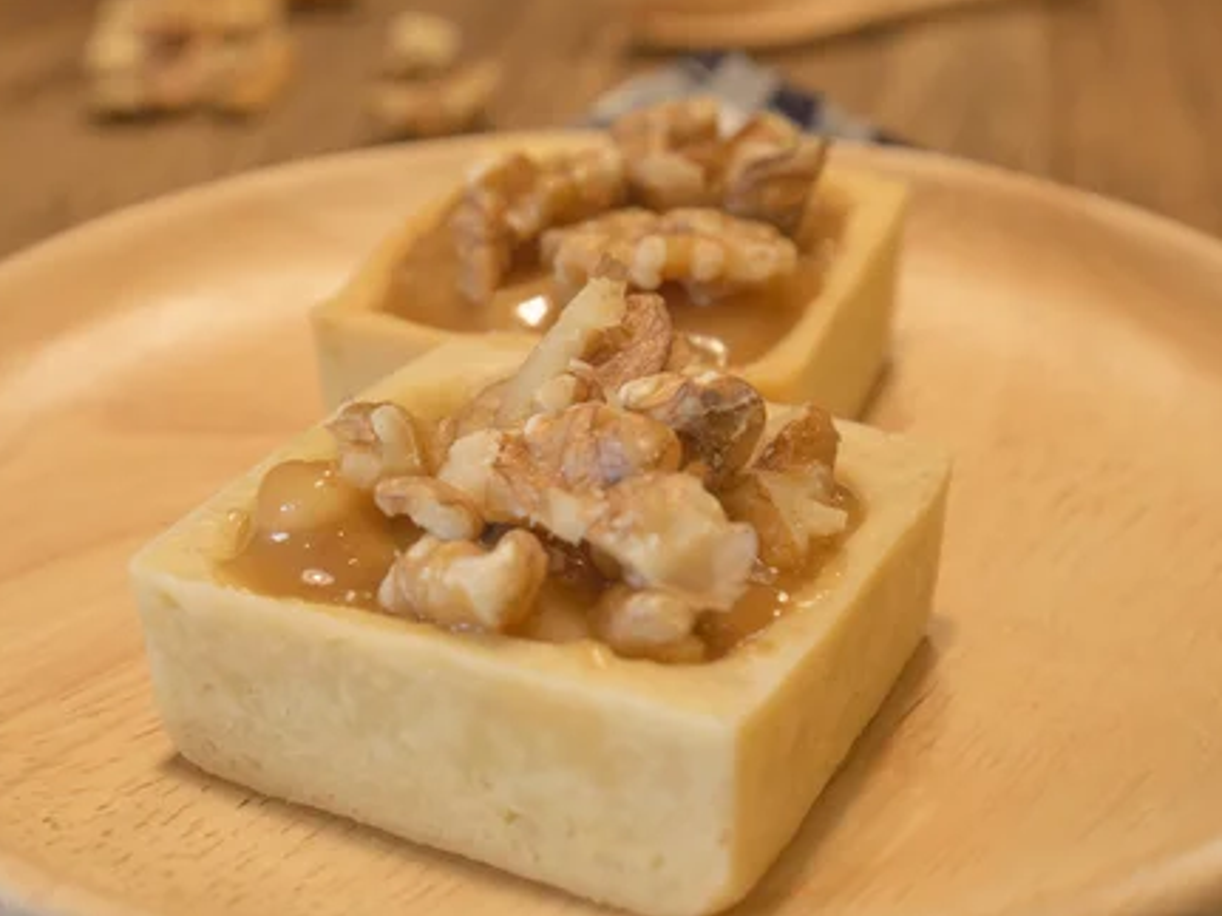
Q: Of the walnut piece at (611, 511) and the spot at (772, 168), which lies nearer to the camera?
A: the walnut piece at (611, 511)
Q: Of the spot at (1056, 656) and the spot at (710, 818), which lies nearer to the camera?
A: the spot at (710, 818)
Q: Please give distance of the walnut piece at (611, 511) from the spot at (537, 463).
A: 11 mm
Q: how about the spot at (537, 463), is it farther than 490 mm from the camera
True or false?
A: false
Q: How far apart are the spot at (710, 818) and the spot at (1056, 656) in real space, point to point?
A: 52 mm
